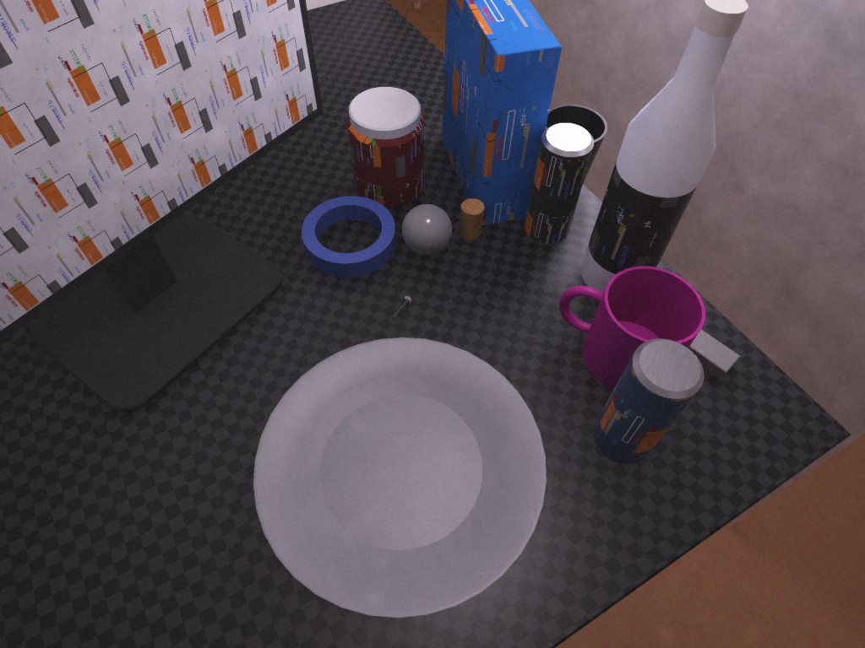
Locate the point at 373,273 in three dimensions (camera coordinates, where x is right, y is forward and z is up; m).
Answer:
(-0.066, 0.664, 0.057)

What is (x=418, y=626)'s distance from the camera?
459 millimetres

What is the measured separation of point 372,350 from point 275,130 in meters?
0.27

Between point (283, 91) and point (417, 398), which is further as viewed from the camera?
point (283, 91)

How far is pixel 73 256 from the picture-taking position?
0.51 m

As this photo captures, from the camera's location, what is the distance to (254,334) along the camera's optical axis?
61.4 centimetres

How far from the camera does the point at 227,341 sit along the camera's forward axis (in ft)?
2.00

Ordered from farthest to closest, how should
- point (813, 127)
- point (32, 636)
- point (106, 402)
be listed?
point (813, 127), point (106, 402), point (32, 636)

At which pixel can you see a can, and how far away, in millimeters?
(647, 400), 444 millimeters

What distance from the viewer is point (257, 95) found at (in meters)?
0.59

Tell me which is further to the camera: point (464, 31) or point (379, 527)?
point (464, 31)

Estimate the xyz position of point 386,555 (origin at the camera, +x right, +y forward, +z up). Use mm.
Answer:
(-38, 484, -190)

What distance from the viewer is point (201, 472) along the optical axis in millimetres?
528

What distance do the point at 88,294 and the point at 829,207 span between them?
3.045 ft

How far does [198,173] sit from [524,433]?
40.0cm

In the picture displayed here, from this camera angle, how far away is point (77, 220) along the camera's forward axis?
0.50m

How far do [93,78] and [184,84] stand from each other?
0.08 meters

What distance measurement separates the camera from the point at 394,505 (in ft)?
1.67
